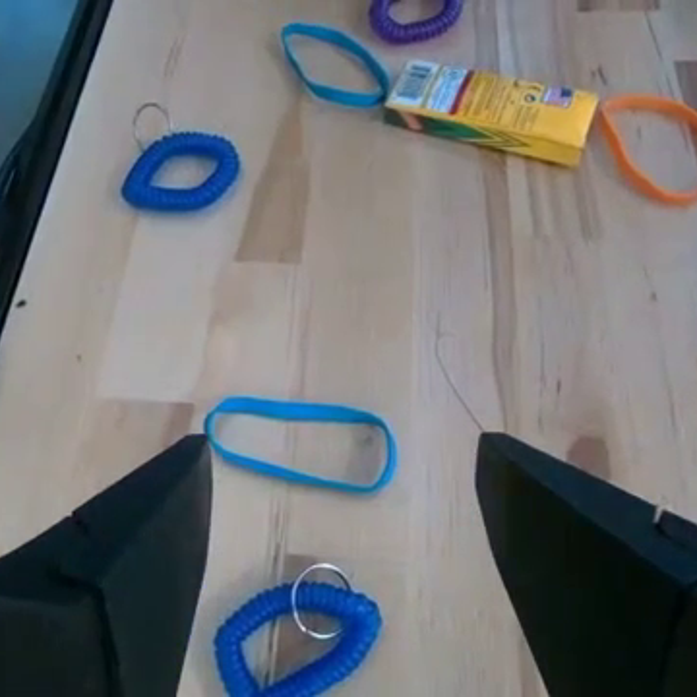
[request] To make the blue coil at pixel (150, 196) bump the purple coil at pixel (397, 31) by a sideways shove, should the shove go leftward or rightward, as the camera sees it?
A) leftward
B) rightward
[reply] B) rightward
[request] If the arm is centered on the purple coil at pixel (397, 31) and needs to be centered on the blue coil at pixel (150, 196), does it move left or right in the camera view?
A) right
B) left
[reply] B) left
